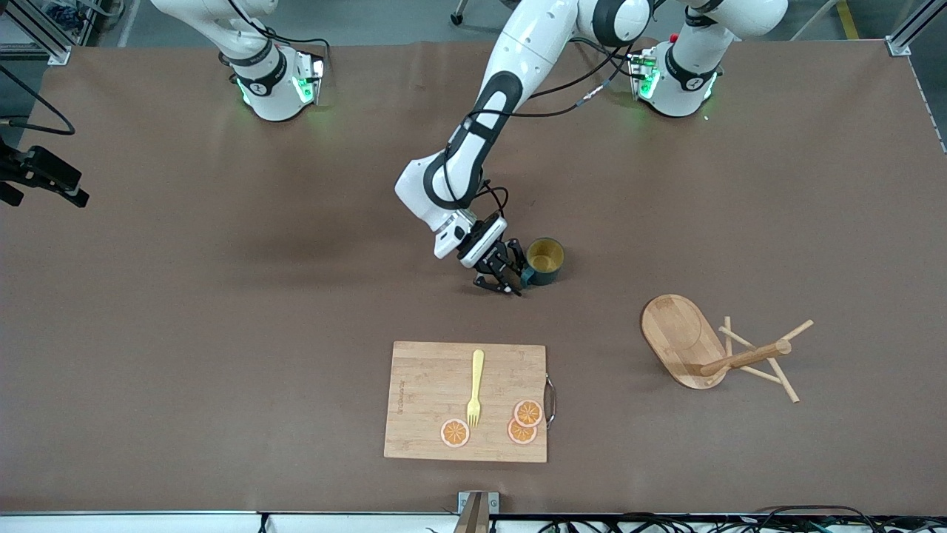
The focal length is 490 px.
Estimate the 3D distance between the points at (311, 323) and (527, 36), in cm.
74.1
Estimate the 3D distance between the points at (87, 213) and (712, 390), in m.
1.514
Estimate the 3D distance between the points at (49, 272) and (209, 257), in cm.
36.8
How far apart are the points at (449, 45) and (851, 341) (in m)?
1.221
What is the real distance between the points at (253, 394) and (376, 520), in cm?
36.9
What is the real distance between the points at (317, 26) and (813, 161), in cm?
226.3
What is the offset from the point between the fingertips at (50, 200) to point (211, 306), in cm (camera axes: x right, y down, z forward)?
-2.5, 18.1, 45.4
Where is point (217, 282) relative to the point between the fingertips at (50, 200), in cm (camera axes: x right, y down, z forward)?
-2.1, 12.7, 47.4
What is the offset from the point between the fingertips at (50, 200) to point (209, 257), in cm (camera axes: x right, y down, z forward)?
-5.0, 7.0, 49.3
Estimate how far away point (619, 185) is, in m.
1.205
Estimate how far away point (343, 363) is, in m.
1.067
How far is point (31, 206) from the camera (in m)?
1.208
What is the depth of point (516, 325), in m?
1.087
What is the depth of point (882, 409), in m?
1.006
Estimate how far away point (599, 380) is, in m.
1.042
